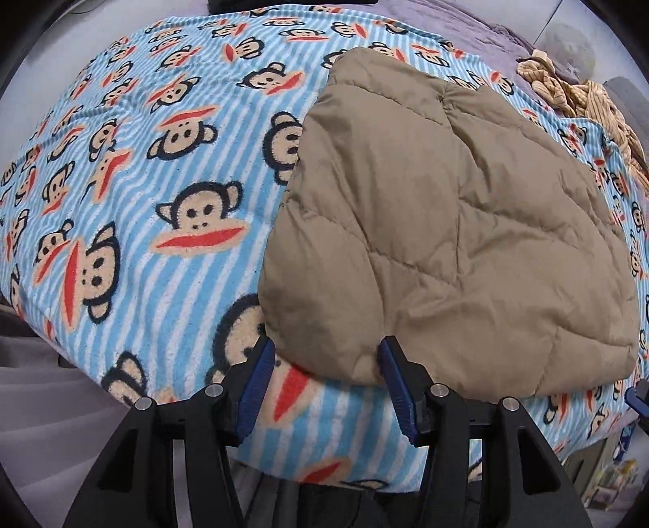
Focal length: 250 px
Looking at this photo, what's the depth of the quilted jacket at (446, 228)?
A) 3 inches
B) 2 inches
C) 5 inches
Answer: C
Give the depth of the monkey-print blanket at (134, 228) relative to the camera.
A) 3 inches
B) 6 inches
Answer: B
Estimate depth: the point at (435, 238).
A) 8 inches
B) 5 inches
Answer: B
